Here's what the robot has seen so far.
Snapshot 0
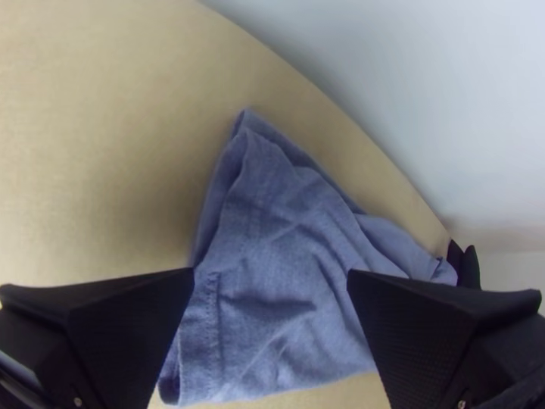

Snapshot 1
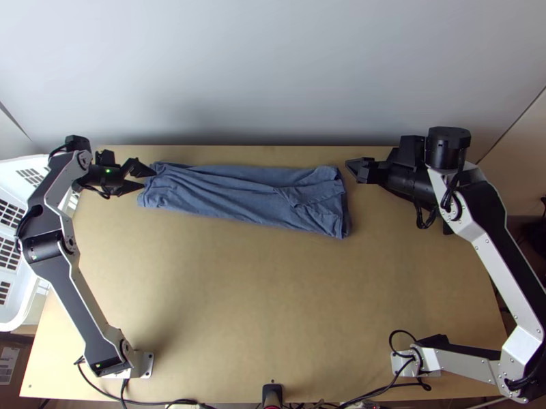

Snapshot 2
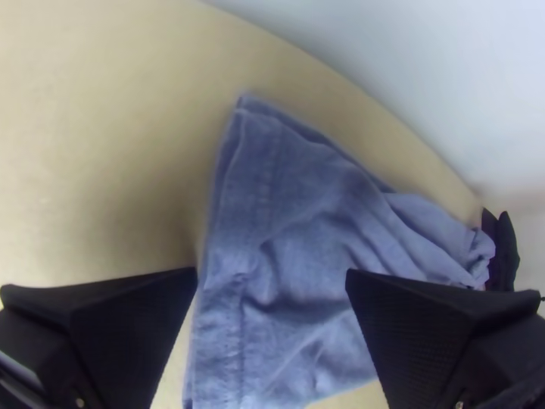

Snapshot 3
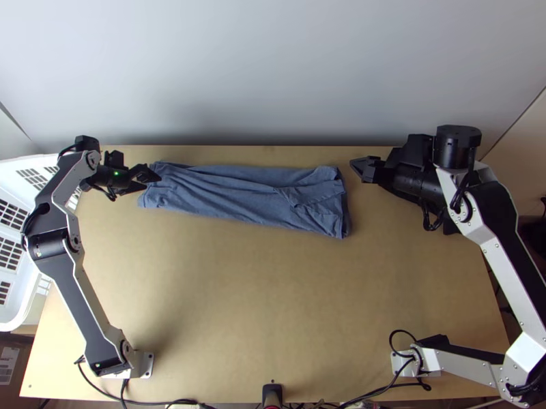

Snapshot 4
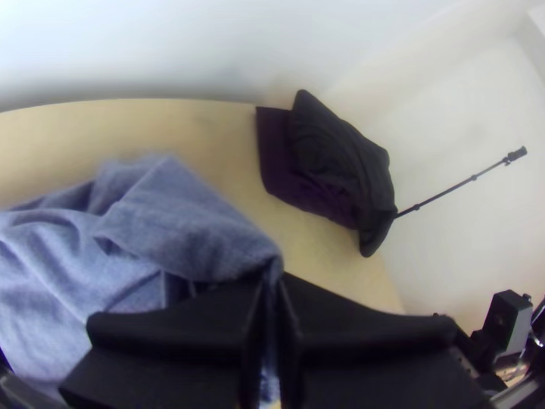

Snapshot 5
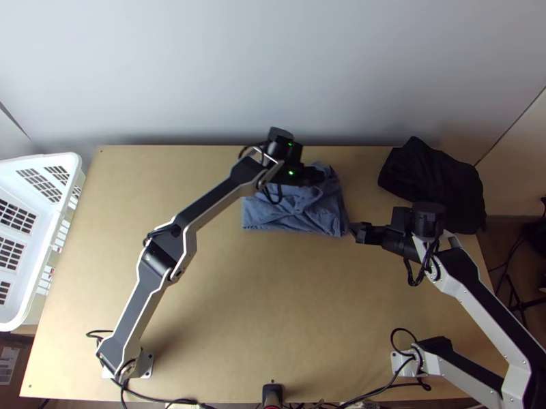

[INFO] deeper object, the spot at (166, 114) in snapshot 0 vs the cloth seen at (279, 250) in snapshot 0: the cloth seen at (279, 250) in snapshot 0
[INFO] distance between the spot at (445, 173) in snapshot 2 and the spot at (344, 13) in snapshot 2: 27.2 cm
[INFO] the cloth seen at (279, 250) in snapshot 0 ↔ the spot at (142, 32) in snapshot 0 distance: 16.1 cm
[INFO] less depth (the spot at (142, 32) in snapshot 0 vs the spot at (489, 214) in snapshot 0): the spot at (142, 32) in snapshot 0
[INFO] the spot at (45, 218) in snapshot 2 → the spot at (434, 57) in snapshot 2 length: 44.9 cm
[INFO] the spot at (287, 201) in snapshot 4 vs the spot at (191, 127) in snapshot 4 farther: the spot at (287, 201) in snapshot 4
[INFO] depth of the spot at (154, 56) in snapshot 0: 12.5 cm
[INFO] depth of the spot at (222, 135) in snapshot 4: 35.1 cm
